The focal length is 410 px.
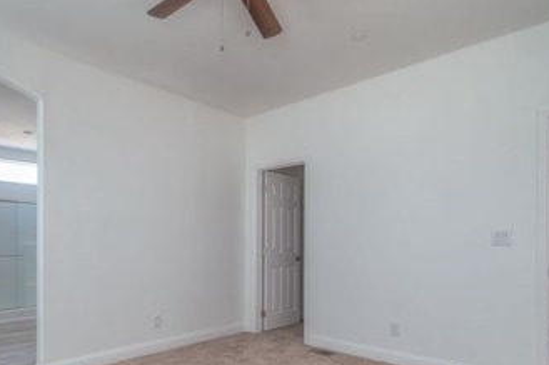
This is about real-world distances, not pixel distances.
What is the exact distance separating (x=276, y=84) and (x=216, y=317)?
2789mm

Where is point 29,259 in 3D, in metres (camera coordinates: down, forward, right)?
(1.33, 6.57, -4.18)

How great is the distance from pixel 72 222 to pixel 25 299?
3.94m

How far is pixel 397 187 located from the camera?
406 cm

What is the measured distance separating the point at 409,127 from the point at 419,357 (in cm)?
215

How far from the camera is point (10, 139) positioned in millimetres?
6157

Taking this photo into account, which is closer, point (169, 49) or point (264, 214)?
point (169, 49)

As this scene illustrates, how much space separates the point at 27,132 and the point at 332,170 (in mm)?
4381

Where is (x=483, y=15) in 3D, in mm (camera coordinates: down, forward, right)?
(-1158, 3286, 1489)

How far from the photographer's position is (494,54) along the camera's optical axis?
366 centimetres

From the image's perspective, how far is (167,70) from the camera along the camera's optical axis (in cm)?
410

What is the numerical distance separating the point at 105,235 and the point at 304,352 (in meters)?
2.37

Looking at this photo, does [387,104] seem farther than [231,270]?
No

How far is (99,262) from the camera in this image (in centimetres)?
376

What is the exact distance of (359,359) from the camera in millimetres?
3944

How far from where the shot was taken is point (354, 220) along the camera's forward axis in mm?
4314

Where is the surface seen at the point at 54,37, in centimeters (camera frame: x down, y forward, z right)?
(-115, 345, -181)

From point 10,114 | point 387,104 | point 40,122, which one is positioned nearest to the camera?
point 40,122

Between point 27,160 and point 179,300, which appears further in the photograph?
point 27,160

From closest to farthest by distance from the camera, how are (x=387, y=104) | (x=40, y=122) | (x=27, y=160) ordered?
(x=40, y=122)
(x=387, y=104)
(x=27, y=160)

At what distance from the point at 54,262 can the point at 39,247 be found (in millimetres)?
179

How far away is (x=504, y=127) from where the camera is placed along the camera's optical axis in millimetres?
3528

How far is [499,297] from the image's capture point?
3319mm
